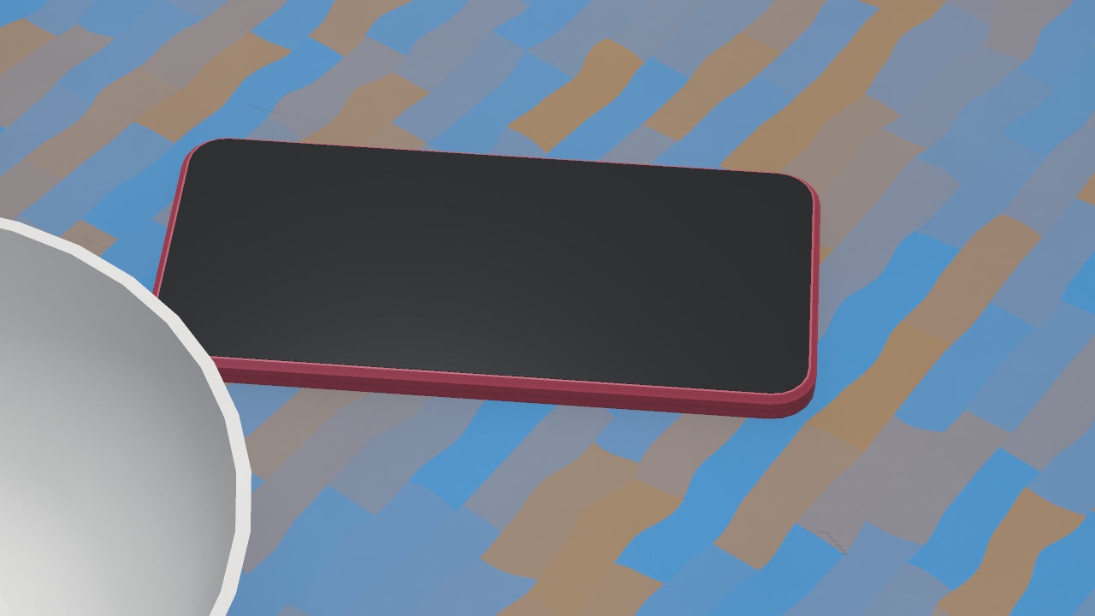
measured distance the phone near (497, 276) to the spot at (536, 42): 0.092 meters
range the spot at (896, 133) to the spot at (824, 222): 0.037 meters
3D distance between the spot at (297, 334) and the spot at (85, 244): 0.065 meters
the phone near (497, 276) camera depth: 0.695 meters
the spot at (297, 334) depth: 0.682 meters
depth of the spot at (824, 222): 0.720 meters
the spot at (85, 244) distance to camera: 0.712 meters
